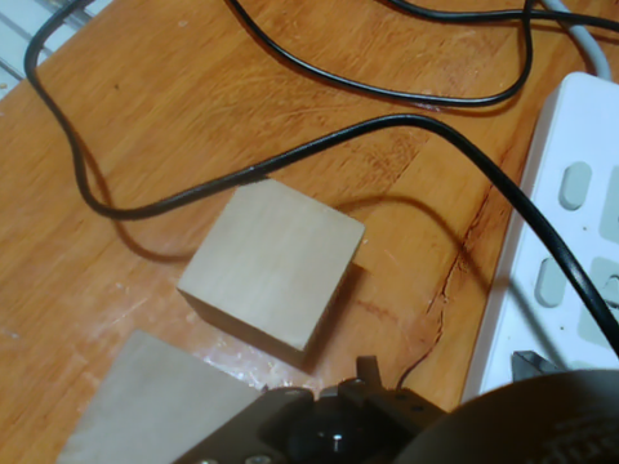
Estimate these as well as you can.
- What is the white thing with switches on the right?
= A power strip
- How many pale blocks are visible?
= There are two pale blocks, one of them partly cut off.
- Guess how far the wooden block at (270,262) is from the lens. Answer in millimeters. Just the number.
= 200
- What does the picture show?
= A close view of a worn wooden surface with pale blocks, black cables and a white power strip, with dark gripper parts at the bottom edge.
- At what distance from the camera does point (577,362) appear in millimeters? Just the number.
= 210
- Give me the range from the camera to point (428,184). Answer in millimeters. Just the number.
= 266
